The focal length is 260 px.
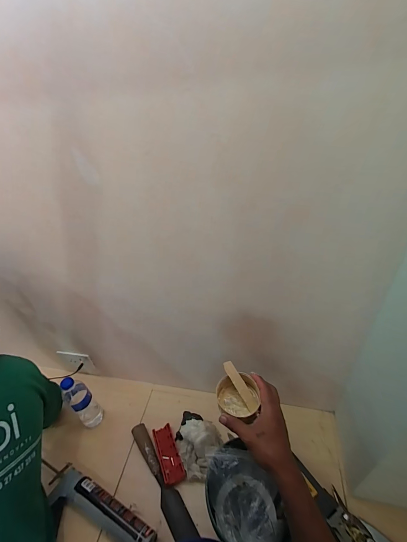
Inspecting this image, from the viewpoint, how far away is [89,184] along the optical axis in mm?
468

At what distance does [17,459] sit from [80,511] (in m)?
0.249

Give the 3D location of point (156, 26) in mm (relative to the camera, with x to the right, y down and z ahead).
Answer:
(-58, -301, 319)

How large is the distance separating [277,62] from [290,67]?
0.018 m

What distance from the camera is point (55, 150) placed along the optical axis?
1.468 ft

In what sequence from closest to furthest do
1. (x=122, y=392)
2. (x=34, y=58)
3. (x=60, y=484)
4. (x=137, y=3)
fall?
(x=137, y=3) < (x=34, y=58) < (x=60, y=484) < (x=122, y=392)

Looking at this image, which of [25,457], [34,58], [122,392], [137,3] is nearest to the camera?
[137,3]

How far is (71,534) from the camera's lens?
57.9 centimetres

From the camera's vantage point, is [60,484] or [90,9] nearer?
[90,9]

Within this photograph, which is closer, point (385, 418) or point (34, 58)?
point (34, 58)

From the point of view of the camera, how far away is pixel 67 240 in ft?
1.842

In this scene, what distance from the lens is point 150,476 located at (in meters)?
0.654

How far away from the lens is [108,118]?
1.284 ft

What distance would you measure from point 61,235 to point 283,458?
58.7 cm

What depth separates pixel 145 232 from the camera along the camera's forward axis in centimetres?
52.1

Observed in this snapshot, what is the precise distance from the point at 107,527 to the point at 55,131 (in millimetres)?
809

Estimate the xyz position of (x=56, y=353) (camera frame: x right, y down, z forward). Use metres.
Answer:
(-0.492, 0.278, 0.873)

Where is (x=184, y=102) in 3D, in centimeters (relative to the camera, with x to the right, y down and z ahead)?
(-2.7, -24.0, 36.9)

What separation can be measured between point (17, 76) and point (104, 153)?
0.504 ft

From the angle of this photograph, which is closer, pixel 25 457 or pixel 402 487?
pixel 25 457

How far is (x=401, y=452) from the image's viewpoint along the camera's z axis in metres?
0.541

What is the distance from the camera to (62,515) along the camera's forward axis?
612mm

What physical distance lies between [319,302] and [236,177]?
0.293 meters
